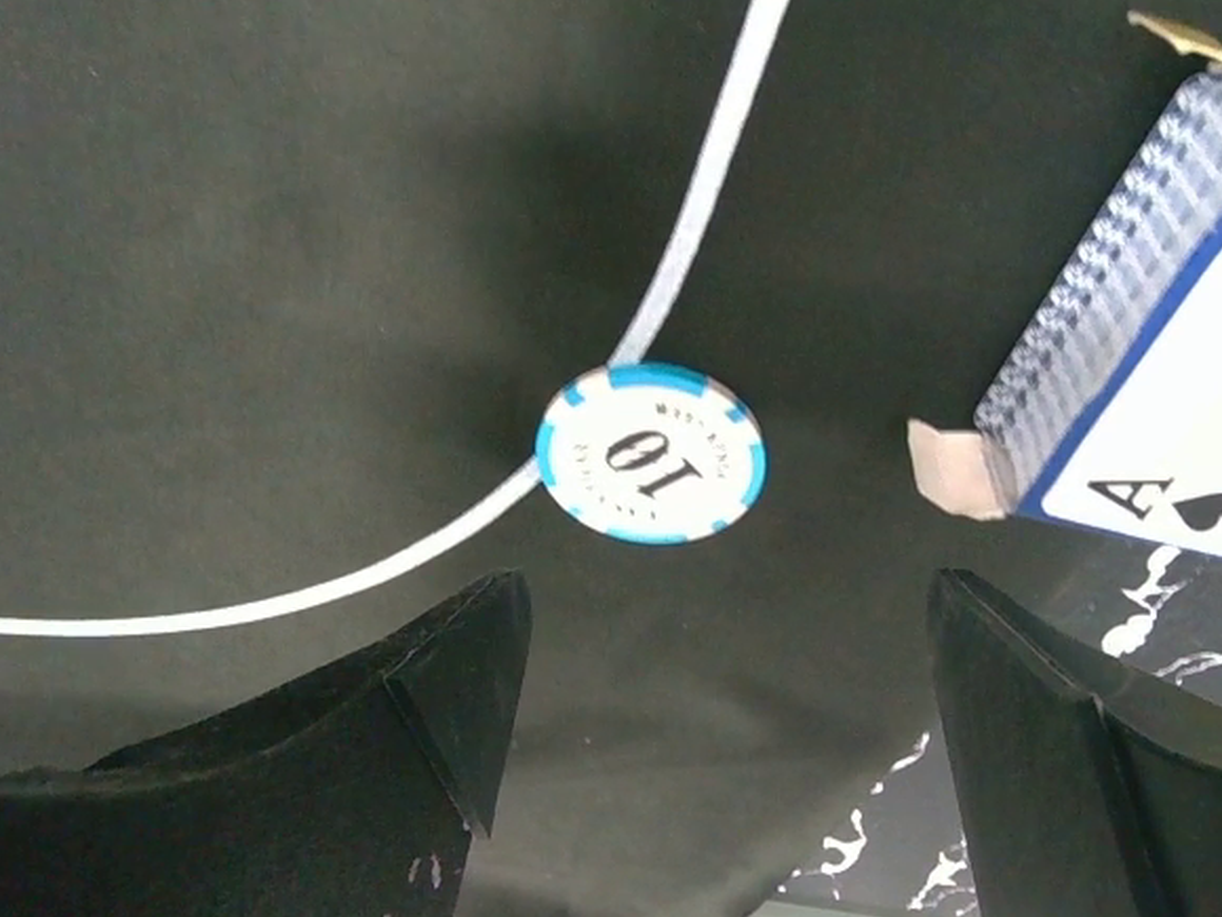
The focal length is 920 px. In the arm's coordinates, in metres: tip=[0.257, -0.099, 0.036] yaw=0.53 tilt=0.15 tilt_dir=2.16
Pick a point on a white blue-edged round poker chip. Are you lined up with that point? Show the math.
White blue-edged round poker chip: pixel (654, 456)
Spot straight below the gripper: (728, 491)
Error right in the picture ≈ -0.013 m
Error up in the picture ≈ 0.008 m
Picture right, in the arm's axes = (cos(yaw), sin(yaw)) = (cos(0.53), sin(0.53)) = (0.863, 0.506)
Picture up, in the arm's axes = (-sin(yaw), cos(yaw)) = (-0.506, 0.863)
Move = error right · picture right + error up · picture up = -0.013 · (0.863, 0.506) + 0.008 · (-0.506, 0.863) = (-0.015, 0.000) m
Goal = tip + move = (0.257, -0.099) + (-0.015, 0.000) = (0.242, -0.099) m
Length of the move = √((-0.015)² + 0.000²) = 0.015 m
Lined up (within 0.02 m)? 0.015 < 0.02, so yes
